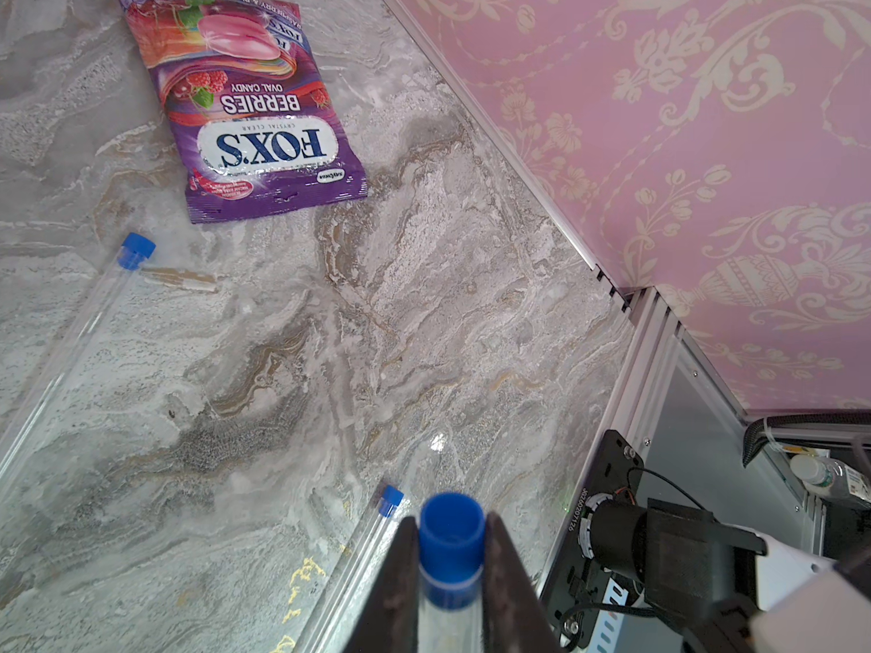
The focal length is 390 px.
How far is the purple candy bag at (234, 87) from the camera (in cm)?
29.0
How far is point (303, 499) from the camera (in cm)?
28.5
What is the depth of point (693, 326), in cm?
57.6
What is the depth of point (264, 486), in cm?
27.3
